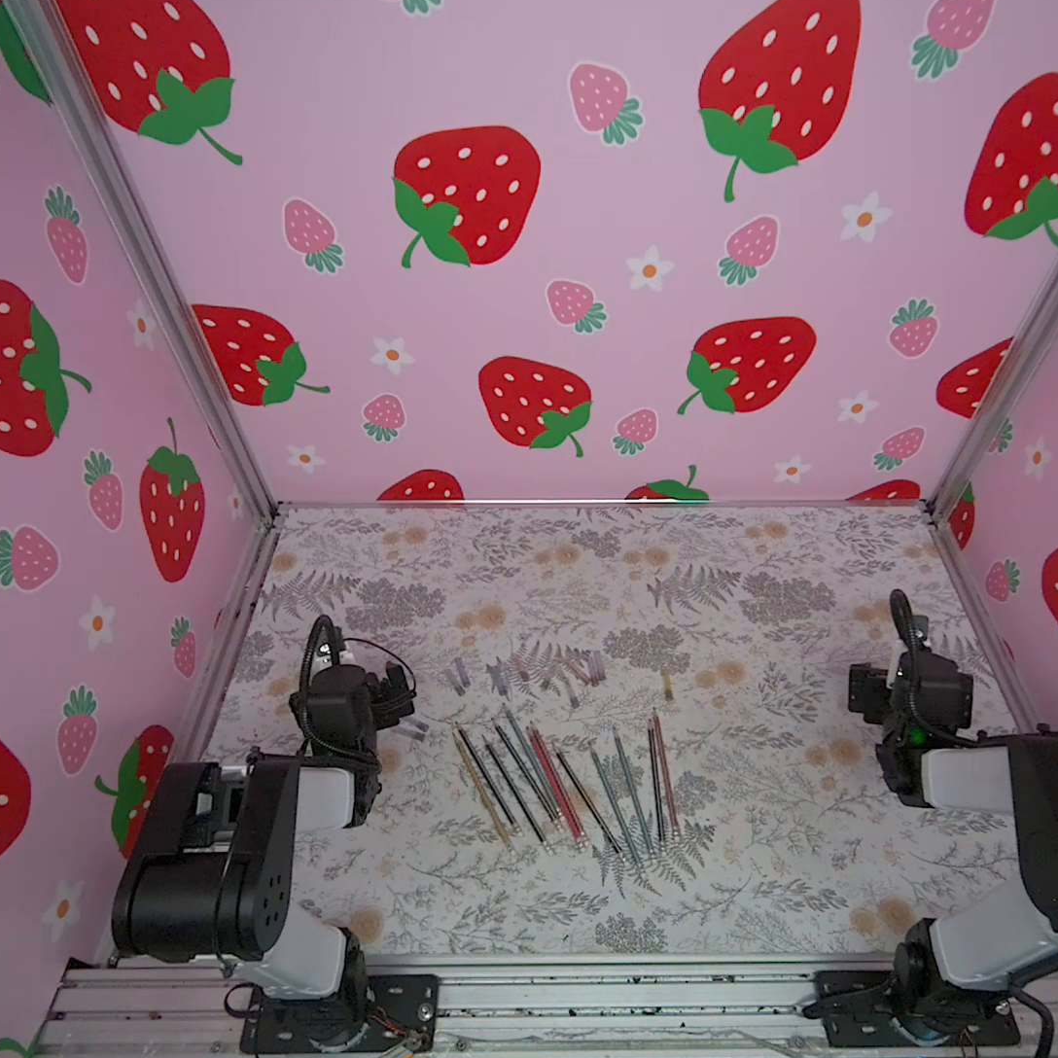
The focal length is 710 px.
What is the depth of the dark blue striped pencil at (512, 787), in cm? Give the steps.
Edge pixels: (481, 733), (544, 841)
Real size ≈ 16.5 cm
Size in pixels = √((544 − 481)² + (841 − 733)²) = 125 px
Depth = focal length × real size / size in pixels = 710 × 16.5 / 125 = 93.7 cm
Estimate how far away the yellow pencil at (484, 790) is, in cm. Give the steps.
Edge pixels: (454, 732), (515, 849)
Real size ≈ 17.4 cm
Size in pixels = √((515 − 454)² + (849 − 732)²) = 132 px
Depth = focal length × real size / size in pixels = 710 × 17.4 / 132 = 93.6 cm
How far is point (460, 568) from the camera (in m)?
1.155
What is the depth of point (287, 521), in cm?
122.4
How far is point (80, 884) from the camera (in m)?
0.803
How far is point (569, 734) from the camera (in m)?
0.972
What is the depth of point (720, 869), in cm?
85.6
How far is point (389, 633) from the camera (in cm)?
107.4
